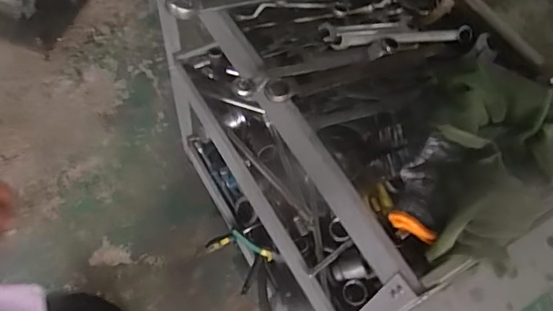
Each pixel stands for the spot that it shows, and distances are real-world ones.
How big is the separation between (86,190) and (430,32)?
3.317 ft

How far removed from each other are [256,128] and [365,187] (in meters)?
0.426

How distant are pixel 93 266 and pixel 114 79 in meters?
0.558

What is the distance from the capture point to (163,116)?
56.71 inches

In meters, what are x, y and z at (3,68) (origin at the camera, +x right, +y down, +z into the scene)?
(-0.815, -0.259, 1.480)

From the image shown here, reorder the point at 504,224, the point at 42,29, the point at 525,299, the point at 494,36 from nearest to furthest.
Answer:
the point at 504,224 → the point at 525,299 → the point at 494,36 → the point at 42,29

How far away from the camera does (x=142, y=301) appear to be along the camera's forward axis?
123.3cm

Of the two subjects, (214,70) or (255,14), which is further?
(214,70)

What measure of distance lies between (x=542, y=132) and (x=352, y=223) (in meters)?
0.231

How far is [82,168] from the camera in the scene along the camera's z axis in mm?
1372

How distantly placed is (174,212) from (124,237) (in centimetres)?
14.4

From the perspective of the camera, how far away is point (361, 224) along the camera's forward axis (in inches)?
21.30

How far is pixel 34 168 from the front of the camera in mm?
1362

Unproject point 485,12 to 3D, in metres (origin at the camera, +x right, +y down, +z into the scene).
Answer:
(0.295, -0.202, 0.699)

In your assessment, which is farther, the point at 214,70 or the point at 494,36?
the point at 214,70

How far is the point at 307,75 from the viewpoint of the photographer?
2.072 ft

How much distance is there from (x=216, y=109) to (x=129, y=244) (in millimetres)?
513

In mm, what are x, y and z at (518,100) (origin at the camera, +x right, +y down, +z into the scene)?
(264, -60, 540)

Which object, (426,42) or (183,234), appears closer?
(426,42)

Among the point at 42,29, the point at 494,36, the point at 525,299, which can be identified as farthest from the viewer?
the point at 42,29

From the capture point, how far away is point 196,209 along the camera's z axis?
1293 millimetres

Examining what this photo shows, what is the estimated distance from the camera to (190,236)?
50.30 inches

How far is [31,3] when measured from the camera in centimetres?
150.5
